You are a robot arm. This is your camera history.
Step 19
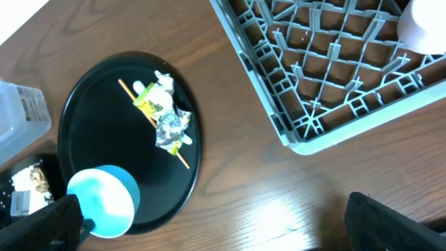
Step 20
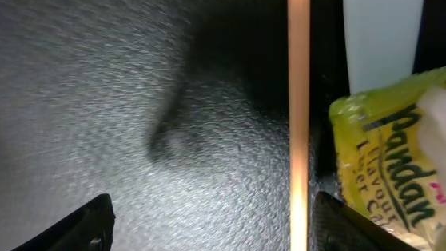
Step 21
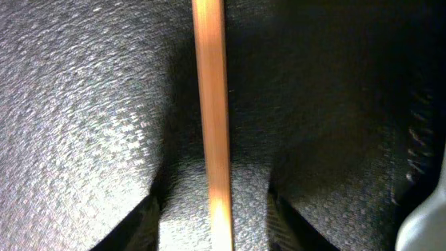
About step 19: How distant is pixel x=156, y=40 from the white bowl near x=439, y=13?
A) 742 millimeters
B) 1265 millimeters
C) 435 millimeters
C
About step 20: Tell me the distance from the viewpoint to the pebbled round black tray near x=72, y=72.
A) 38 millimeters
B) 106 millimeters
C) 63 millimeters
B
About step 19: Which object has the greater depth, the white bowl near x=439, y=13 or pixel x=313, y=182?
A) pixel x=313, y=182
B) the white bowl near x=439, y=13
A
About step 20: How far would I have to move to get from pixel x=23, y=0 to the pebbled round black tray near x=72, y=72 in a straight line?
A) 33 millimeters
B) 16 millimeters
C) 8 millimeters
A
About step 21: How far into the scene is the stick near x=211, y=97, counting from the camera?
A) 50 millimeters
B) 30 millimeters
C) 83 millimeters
C
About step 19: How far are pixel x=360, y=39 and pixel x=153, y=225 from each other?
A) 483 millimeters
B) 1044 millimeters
A
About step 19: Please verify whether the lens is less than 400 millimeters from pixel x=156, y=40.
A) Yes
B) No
B
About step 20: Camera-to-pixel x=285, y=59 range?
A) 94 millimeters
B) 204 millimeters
A
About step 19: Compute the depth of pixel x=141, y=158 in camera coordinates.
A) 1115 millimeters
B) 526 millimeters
B
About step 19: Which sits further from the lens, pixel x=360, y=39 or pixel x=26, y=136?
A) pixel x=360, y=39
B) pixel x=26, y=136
B
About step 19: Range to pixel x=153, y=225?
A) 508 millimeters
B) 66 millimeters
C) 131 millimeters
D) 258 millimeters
A
